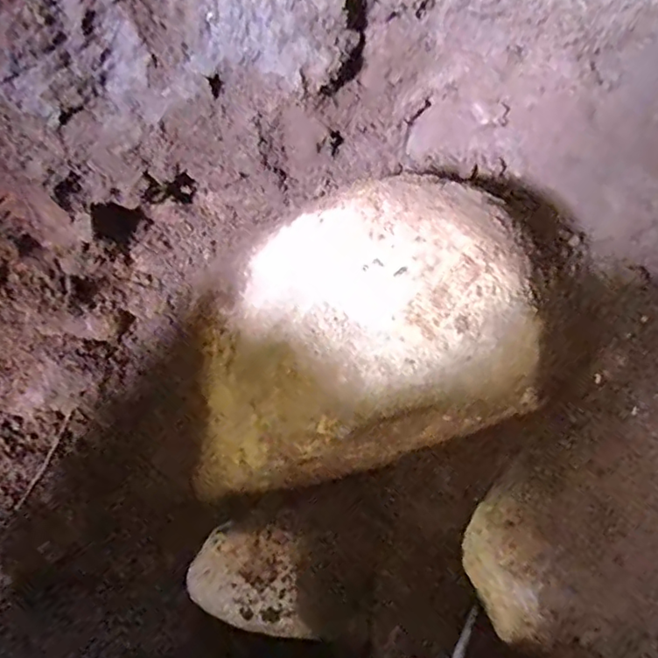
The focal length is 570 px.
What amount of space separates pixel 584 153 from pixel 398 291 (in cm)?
19.4

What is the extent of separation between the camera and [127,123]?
45.5 centimetres

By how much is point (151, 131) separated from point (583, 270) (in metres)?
0.37

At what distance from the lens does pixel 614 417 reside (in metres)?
0.43

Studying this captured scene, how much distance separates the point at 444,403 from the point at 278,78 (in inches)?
10.90

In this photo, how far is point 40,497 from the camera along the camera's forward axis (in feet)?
1.74

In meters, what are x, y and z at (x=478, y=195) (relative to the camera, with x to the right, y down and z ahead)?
(0.110, -0.098, 0.420)

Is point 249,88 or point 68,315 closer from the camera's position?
point 249,88

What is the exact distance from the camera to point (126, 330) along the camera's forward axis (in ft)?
1.90

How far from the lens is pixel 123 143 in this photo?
0.47 meters

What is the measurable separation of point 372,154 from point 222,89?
0.14m

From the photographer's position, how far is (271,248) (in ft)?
1.63

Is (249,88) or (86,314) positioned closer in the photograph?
(249,88)

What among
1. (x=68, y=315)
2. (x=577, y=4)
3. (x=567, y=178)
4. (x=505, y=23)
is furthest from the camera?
(x=68, y=315)

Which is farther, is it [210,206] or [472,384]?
[210,206]

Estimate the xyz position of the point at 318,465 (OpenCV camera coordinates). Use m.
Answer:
(-0.009, 0.116, 0.484)

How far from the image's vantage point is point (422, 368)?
381 mm

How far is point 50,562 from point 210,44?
474 mm

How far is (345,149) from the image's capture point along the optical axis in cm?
51.2

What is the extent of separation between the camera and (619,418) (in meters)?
0.43

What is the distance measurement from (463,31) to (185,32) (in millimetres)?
207

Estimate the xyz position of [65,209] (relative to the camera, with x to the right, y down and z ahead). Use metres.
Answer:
(-0.232, -0.105, 0.501)

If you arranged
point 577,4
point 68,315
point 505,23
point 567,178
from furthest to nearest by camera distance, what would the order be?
point 68,315 > point 567,178 > point 505,23 > point 577,4
